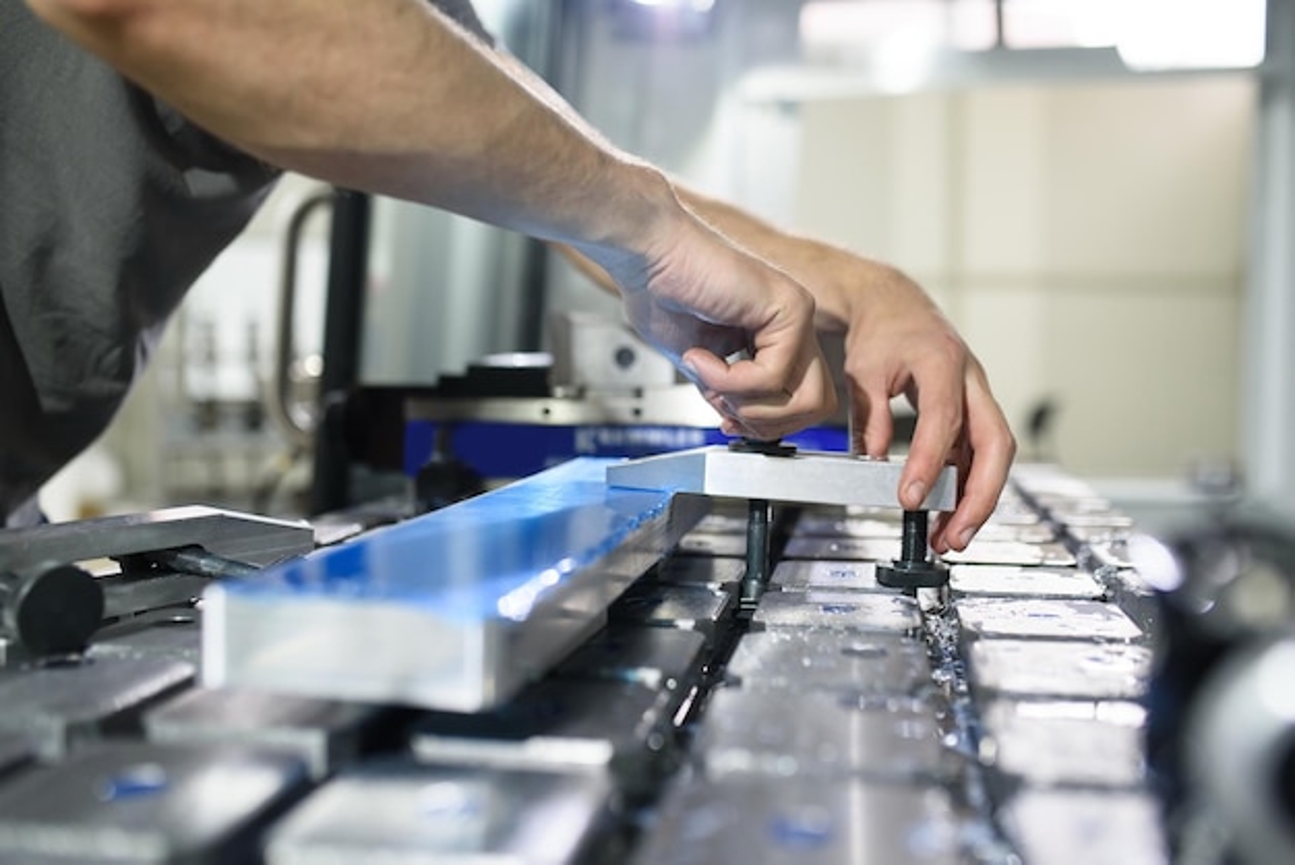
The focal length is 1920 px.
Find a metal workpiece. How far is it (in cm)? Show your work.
Position in the image: (447, 597)
Edge pixels: (203, 667), (704, 510)
Span in pixels = √((704 - 203)² + (667 - 510)²) = 525 px
True span ≈ 25.0 cm
Distance from the camera = focal length · true span / span in pixels = 1920 · 25.0 / 525 = 91.4 cm
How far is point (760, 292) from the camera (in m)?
1.232
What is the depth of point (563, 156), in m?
1.114
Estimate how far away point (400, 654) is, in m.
0.881
